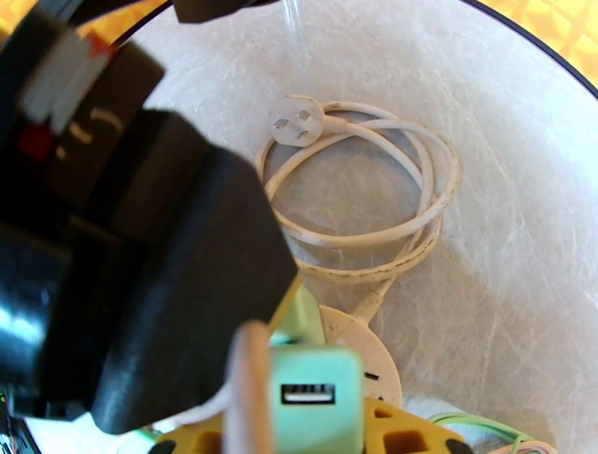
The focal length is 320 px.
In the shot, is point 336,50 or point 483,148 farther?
point 336,50

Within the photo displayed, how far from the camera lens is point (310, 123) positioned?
19.3 cm

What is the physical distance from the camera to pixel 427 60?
223 mm

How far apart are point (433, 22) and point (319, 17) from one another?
0.390 ft

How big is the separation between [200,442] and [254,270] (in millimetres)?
48

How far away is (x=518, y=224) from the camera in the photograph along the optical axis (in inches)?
6.99

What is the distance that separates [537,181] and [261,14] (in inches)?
12.28

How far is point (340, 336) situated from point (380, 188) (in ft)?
0.325

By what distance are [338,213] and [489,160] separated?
0.119 meters

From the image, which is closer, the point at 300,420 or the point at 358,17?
the point at 300,420

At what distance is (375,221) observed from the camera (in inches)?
7.50

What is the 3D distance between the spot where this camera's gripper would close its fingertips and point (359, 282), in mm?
95

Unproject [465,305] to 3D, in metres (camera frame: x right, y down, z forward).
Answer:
(0.095, 0.036, 0.170)

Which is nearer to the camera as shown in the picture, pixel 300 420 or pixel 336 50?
pixel 300 420

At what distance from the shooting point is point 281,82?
0.231 meters

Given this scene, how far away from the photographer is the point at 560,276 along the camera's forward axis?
0.535 feet

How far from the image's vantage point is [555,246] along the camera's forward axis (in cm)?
16.9

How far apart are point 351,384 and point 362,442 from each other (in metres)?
0.016

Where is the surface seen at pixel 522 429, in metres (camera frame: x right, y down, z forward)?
(0.143, 0.123, 0.140)

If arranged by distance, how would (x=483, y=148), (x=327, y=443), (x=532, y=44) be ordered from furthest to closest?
1. (x=532, y=44)
2. (x=483, y=148)
3. (x=327, y=443)

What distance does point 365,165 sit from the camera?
0.661 feet

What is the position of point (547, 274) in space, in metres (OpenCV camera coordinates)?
(0.164, 0.020, 0.165)

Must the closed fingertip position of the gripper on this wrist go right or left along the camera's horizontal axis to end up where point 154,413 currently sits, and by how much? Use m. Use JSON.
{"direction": "left", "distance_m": 0.034}

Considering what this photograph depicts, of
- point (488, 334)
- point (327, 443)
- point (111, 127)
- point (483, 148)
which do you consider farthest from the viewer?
point (483, 148)

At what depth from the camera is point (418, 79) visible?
0.714 ft

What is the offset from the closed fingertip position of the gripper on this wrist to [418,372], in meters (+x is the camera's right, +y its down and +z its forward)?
(0.062, 0.025, 0.073)

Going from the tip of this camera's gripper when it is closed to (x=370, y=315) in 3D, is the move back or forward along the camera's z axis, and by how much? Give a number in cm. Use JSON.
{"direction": "forward", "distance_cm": 8.6}
